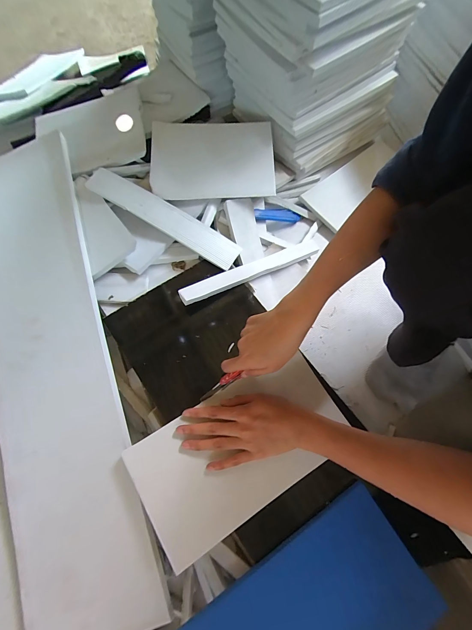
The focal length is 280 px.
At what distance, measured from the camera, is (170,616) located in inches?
13.65

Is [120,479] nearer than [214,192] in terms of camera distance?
Yes

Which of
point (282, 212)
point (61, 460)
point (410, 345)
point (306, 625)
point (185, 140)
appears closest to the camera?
point (306, 625)

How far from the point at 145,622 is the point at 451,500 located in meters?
0.384

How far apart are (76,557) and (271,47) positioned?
774mm

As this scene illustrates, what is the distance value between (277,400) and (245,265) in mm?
230

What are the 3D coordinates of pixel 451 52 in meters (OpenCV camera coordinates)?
(0.502, -0.612, 0.656)

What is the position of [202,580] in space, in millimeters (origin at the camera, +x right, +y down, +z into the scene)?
(-43, 347, 367)

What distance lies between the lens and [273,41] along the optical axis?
413 millimetres

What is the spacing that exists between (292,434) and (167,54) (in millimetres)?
808

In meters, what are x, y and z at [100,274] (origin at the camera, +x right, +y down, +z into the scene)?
(-0.226, -0.068, 0.469)

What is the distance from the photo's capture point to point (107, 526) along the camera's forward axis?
38.2cm

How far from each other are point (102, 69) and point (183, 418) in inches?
38.63

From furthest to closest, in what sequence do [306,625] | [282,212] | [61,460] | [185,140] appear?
[282,212], [185,140], [61,460], [306,625]

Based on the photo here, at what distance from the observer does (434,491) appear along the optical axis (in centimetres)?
24.2

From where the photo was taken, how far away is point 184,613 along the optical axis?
1.216 ft

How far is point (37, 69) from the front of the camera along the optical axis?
812 millimetres

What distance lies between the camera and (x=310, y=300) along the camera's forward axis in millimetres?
314

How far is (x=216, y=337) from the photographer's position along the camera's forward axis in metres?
0.447

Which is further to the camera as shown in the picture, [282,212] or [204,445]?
[282,212]

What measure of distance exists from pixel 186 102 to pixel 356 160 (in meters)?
0.397

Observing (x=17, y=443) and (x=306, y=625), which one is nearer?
(x=306, y=625)

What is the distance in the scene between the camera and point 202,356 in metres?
0.437
